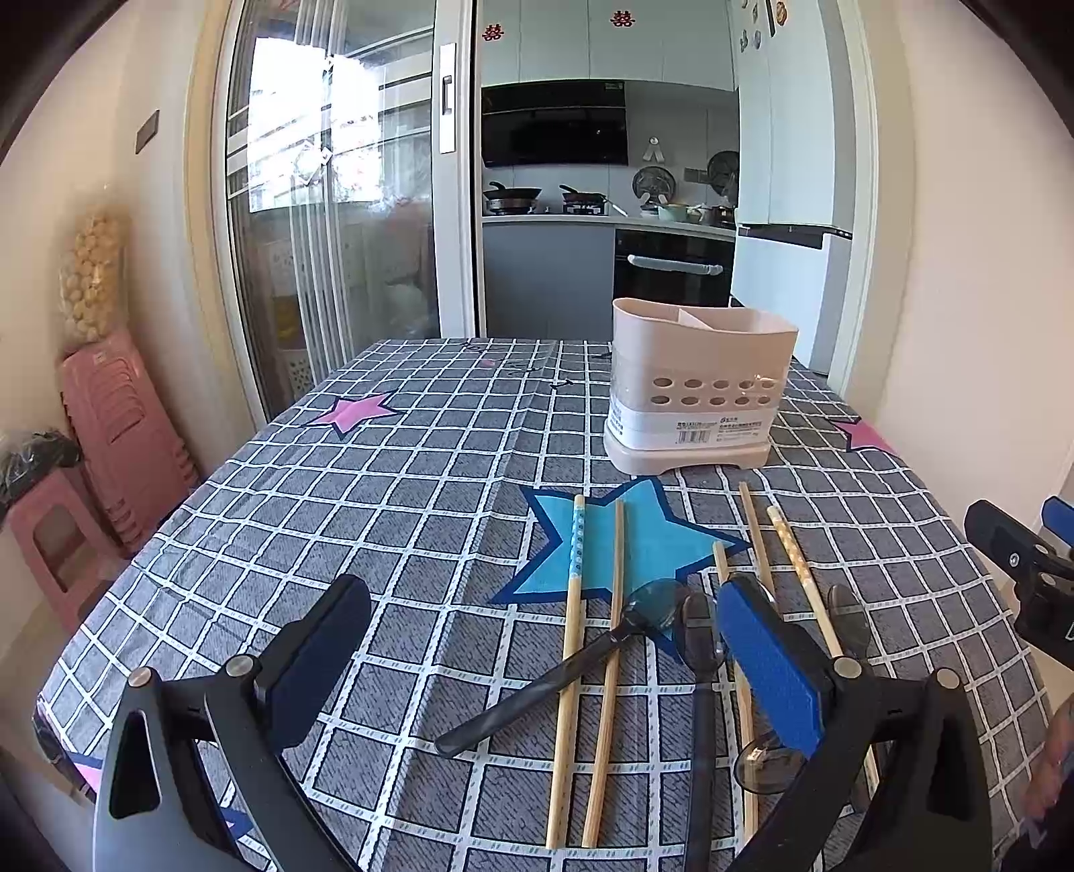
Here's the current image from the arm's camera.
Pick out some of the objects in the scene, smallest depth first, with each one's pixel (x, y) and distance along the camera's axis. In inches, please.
black spoon: [765, 766]; 5.0 in
wooden chopstick: [564, 754]; 5.8 in
wooden chopstick: [606, 724]; 6.3 in
black spoon: [849, 619]; 7.7 in
black spoon: [698, 639]; 7.9 in
black spoon: [652, 608]; 8.7 in
wooden chopstick: [765, 577]; 9.1 in
wooden chopstick: [790, 543]; 9.9 in
pink plastic utensil holder: [691, 386]; 11.7 in
black oven: [671, 268]; 68.8 in
black oven: [581, 121]; 69.1 in
black frying pan: [570, 195]; 73.8 in
black frying pan: [499, 192]; 73.9 in

